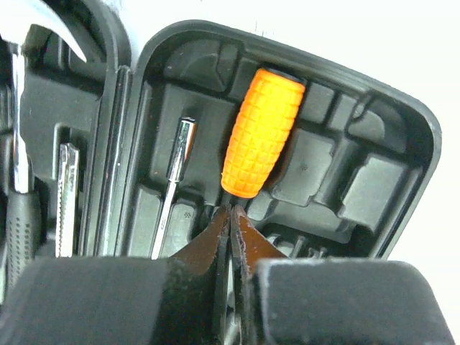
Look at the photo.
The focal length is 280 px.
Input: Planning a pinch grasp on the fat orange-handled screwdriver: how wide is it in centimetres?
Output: approximately 2.4 cm
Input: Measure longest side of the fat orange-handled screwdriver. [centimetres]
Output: approximately 5.7 cm
